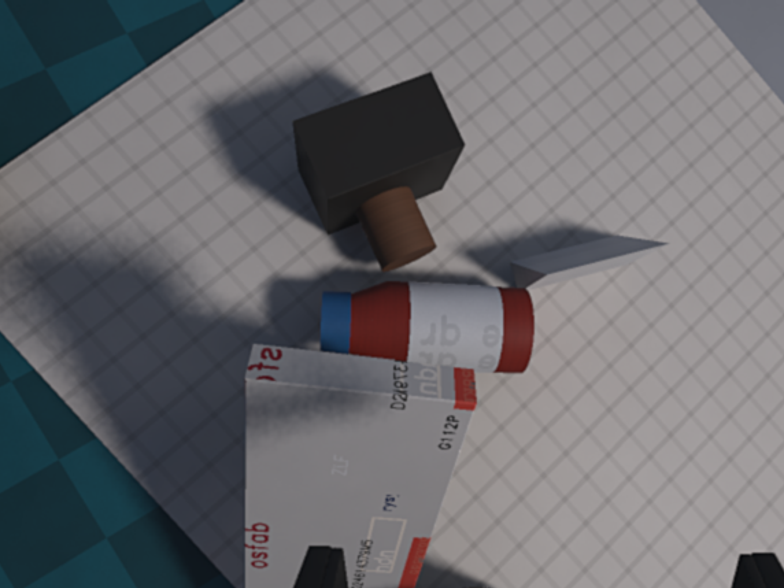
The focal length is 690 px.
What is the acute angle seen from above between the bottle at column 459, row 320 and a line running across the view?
2°
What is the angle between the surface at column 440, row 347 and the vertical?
57°
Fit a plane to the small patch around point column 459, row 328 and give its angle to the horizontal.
7°
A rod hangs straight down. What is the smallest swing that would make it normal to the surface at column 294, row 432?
50°
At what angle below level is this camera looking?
79°
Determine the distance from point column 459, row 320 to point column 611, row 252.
0.08 m
